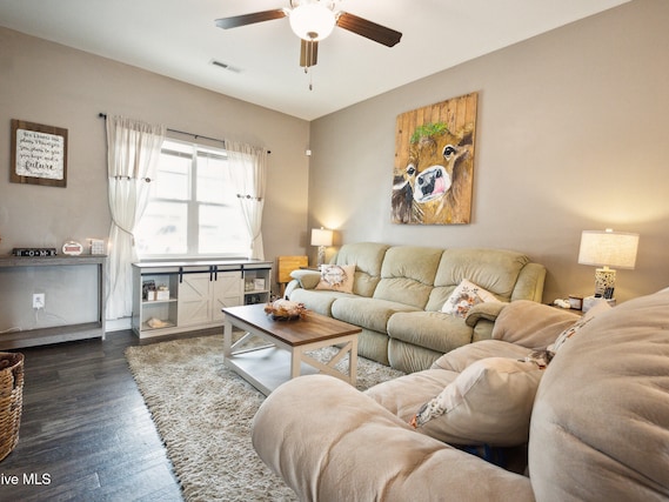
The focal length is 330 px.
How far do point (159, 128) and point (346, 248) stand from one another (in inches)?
104

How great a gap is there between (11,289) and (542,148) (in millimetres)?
5032

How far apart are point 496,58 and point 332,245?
2.86 meters

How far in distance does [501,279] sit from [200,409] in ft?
8.27

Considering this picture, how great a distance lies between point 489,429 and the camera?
2.76 ft

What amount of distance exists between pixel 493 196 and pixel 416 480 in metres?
3.13

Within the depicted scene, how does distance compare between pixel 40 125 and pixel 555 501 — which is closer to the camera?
pixel 555 501

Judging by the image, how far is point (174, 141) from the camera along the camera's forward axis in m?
3.90

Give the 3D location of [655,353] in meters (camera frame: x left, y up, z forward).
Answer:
(-0.47, -0.15, 0.51)

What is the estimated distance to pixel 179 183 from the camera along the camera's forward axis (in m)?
4.04

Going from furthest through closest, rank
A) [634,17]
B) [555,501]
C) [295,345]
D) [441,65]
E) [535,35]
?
[441,65] → [535,35] → [634,17] → [295,345] → [555,501]

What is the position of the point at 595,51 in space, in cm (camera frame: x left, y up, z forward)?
(-203, 156, 268)

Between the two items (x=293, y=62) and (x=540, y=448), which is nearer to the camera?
(x=540, y=448)

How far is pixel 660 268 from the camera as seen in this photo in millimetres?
2429

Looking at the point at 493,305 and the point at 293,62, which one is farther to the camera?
the point at 293,62

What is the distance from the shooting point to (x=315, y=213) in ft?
16.9

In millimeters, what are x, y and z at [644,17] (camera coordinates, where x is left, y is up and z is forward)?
(-2207, 1669, 2467)

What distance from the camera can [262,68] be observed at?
140 inches

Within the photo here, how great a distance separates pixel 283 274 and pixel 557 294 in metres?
3.33

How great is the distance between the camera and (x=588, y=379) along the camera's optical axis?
0.54 meters

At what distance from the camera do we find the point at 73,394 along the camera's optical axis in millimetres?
2175

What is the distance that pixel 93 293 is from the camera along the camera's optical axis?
3.41m

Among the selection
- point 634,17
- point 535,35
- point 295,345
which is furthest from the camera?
point 535,35
